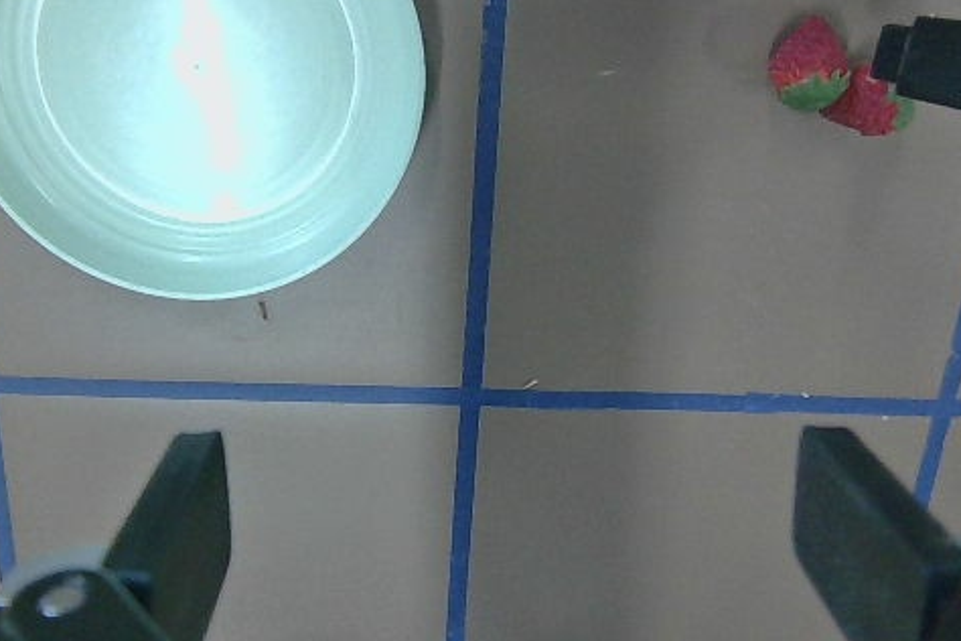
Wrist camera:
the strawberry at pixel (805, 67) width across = 3 centimeters
